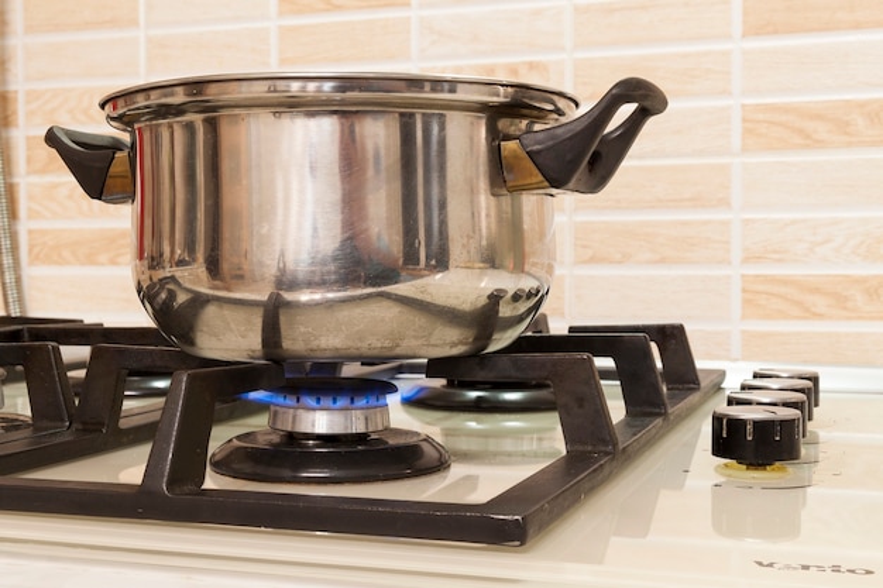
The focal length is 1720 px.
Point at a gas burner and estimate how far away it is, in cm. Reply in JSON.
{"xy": [329, 437], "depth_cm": 82.4}
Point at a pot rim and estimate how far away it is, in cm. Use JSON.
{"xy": [332, 93], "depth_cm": 77.9}
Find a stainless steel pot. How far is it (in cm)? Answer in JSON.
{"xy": [347, 206], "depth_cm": 78.7}
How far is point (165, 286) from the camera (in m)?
0.832
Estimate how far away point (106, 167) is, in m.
0.907
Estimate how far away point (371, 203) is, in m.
0.790
